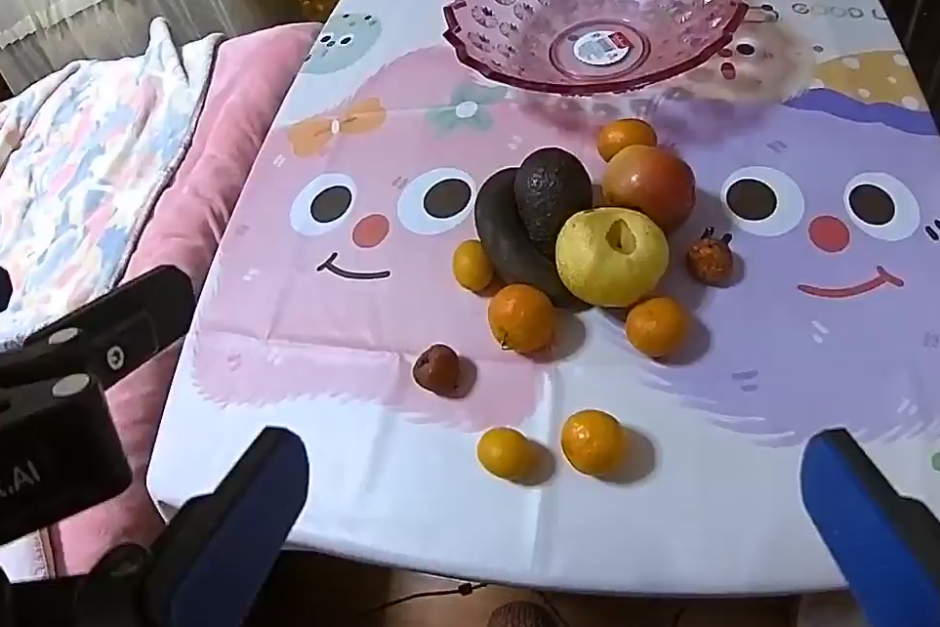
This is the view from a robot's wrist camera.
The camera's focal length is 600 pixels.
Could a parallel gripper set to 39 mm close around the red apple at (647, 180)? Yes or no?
No

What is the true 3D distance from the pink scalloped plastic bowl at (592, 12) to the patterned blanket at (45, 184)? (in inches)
42.2 in

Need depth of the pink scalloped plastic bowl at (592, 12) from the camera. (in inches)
23.4 in

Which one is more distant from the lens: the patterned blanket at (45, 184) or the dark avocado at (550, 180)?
The patterned blanket

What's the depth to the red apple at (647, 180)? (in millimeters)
400 mm

